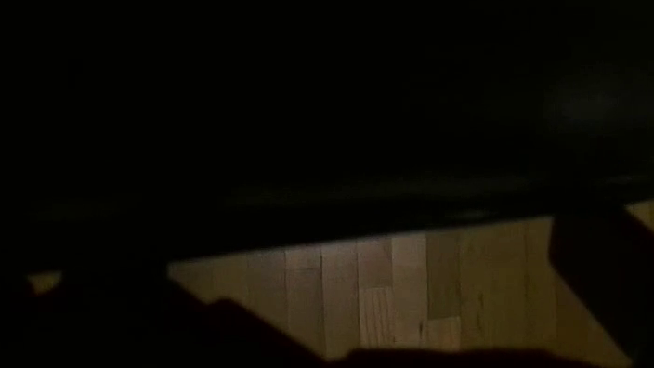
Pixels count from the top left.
i need the depth for the point at (420, 340)
4.3 feet

Roughly how far is the point at (583, 350) from the point at (317, 282) in the actual scene?
1.8 feet

Estimate depth: the point at (317, 282).
4.1 feet

How far do you reckon the point at (530, 295) is from the point at (492, 321)?
0.3 feet

